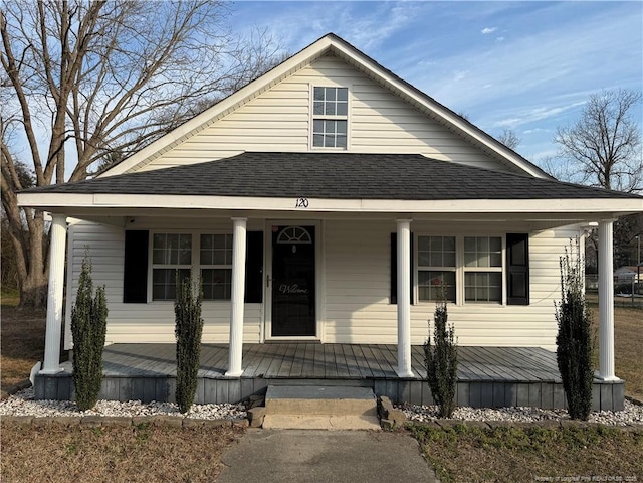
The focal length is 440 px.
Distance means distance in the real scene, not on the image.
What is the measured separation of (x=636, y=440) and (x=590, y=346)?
0.99 m

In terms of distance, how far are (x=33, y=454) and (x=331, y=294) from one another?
15.7 ft

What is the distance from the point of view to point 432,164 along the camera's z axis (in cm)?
737

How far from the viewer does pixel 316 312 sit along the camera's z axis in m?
7.68

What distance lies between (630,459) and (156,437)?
4.60 meters

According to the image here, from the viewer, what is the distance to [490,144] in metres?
7.59

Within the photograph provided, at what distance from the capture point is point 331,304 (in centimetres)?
774

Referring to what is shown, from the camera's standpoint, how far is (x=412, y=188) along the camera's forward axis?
582cm

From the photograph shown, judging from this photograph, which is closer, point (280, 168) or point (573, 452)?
point (573, 452)

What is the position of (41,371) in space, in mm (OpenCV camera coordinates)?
(-3536, 1644, 5535)

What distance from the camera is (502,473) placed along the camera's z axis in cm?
381

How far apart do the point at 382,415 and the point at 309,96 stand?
5.55 metres

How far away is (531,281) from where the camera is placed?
7.80 metres

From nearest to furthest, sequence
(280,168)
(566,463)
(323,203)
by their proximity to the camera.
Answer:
1. (566,463)
2. (323,203)
3. (280,168)

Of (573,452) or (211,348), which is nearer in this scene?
(573,452)

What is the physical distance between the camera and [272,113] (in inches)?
312

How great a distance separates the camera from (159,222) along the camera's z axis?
304 inches

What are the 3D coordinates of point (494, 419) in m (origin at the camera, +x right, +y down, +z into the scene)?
(2.00, 2.04, 5.04)

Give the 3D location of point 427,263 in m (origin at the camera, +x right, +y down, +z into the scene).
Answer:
(1.88, 0.38, 7.77)

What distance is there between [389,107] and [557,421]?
18.2 ft

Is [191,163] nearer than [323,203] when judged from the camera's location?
No

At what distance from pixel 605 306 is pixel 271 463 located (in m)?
4.52

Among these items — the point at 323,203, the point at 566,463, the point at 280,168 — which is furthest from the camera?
the point at 280,168
